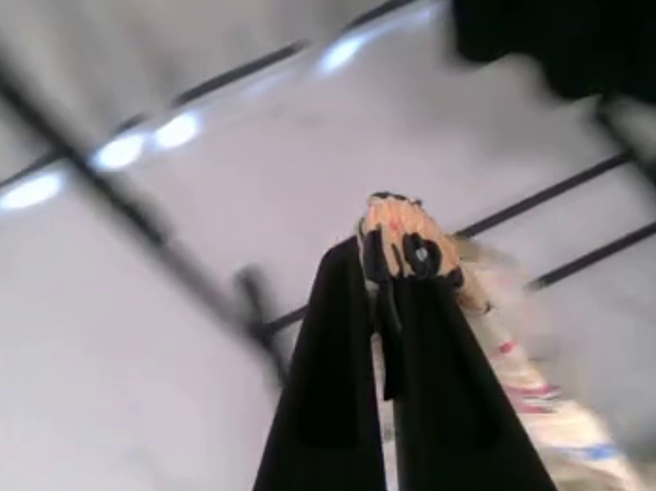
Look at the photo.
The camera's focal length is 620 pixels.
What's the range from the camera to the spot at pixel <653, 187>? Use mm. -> 1051 mm.
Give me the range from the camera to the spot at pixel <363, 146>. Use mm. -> I'd say 1252 mm.
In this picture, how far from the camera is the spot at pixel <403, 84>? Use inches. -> Looks like 51.1 in.
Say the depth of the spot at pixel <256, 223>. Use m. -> Estimated at 1.231 m.
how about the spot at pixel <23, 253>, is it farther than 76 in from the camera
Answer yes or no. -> No
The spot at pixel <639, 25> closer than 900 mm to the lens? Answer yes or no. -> Yes
